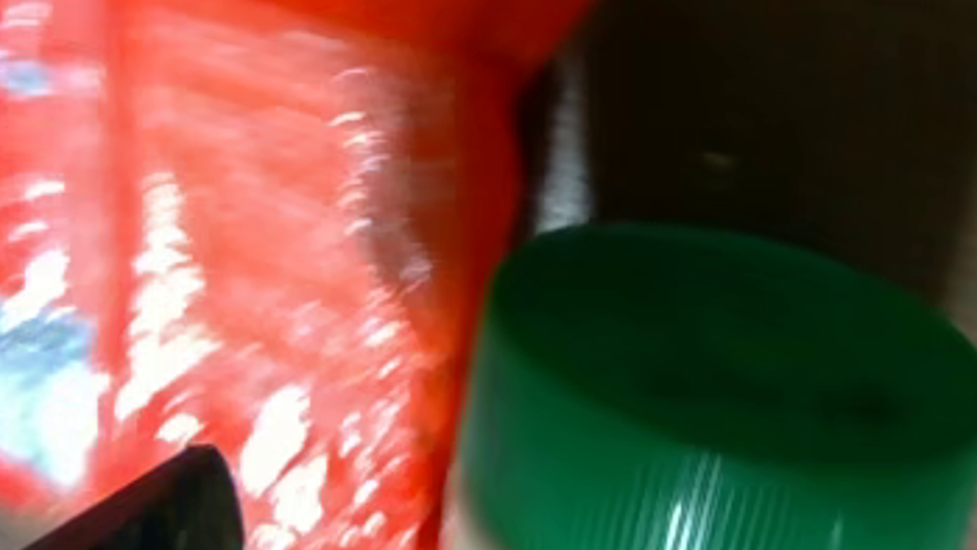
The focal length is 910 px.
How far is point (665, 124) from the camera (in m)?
0.15
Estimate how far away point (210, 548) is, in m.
0.09
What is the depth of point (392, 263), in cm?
12.2
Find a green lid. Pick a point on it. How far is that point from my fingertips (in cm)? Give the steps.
Where the fingertips would meet: at (623, 513), depth ≈ 9.5 cm
Green lid: at (729, 409), depth ≈ 9.9 cm
Forward = object depth - fingertip depth = 9.9 - 9.5 = 0.4 cm
Right of the fingertips ≈ 1.2 cm
Down from the fingertips ≈ -1.0 cm
Total distance = sqrt(forward^2 + right^2 + down^2) = sqrt(0.4^2 + 1.2^2 + (-1.0)^2) = 1.6 cm
